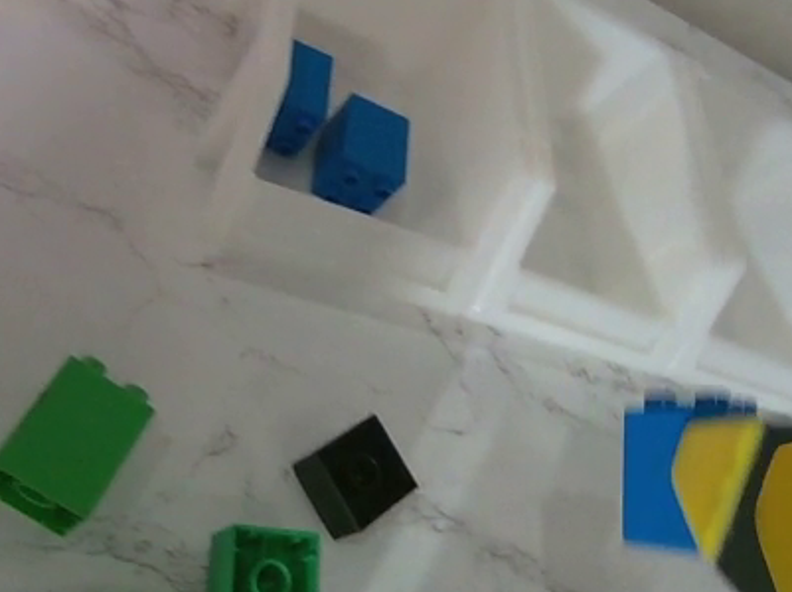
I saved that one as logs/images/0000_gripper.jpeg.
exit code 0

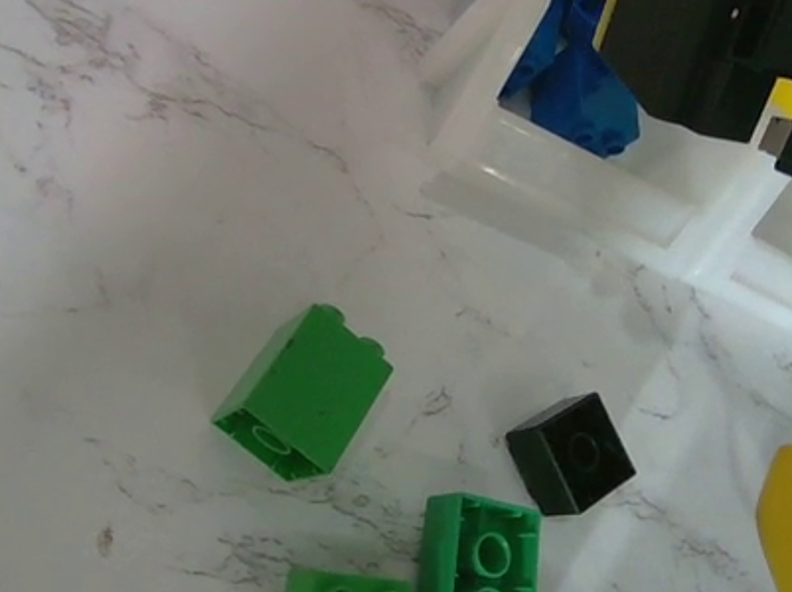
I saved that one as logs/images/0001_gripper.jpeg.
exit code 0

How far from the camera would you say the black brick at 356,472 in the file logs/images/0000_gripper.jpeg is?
around 11.0 in
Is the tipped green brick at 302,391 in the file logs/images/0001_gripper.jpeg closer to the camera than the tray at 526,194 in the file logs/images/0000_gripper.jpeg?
yes
